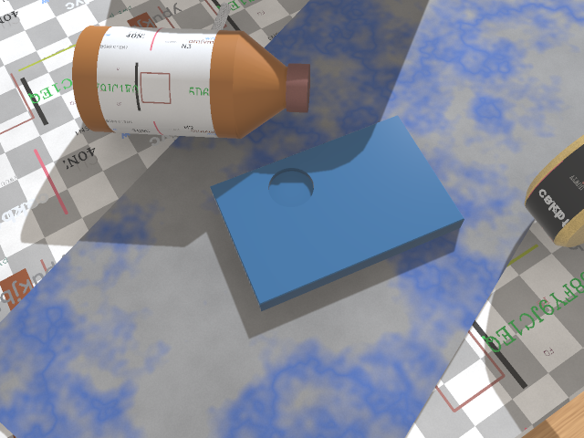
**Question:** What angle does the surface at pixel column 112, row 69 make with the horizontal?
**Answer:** 29°.

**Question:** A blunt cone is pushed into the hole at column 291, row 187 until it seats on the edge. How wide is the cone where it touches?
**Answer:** 2.8 centimeters.

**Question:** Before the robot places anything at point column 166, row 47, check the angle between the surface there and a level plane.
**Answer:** 3°.

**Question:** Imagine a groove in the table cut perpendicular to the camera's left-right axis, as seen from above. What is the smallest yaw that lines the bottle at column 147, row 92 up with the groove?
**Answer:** 81°.

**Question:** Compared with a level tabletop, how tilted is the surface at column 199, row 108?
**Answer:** 65°.

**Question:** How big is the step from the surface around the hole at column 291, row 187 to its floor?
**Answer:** 0.4 centimeters.

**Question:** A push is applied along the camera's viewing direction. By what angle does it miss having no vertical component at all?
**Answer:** 63°.

